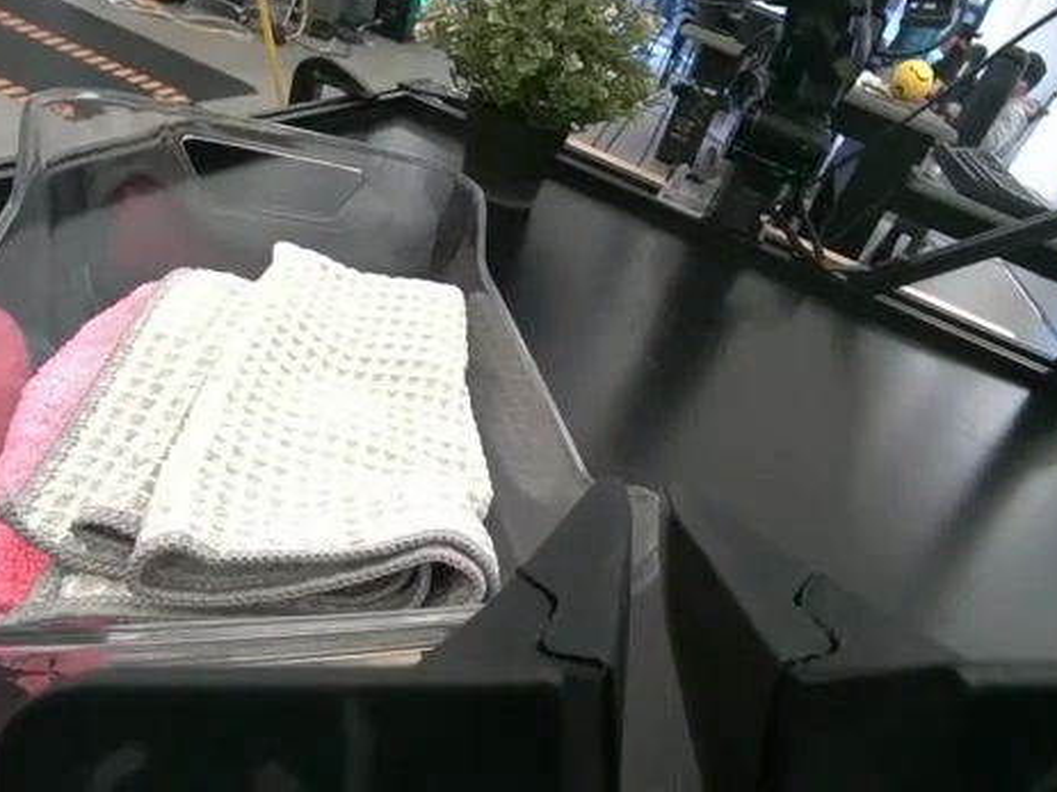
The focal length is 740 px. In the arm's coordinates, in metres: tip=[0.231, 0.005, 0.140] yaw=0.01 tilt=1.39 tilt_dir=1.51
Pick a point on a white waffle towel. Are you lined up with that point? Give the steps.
White waffle towel: at (277, 427)
Going straight down, the gripper lands: below the image
Error right in the image ≈ -0.078 m
Error up in the image ≈ 0.100 m
Image right, in the arm's axes = (cos(yaw), sin(yaw)) = (cos(0.01), sin(0.01)) = (1.000, 0.010)
Image up, in the arm's axes = (-sin(yaw), cos(yaw)) = (-0.010, 1.000)
Move = error right · image right + error up · image up = -0.078 · (1.000, 0.010) + 0.100 · (-0.010, 1.000) = (-0.079, 0.099) m
Goal = tip + move = (0.231, 0.005) + (-0.079, 0.099) = (0.152, 0.104) m
Length of the move = √((-0.079)² + 0.099²) = 0.127 m
Lined up (within 0.02 m)? 0.127 ≥ 0.02, so no
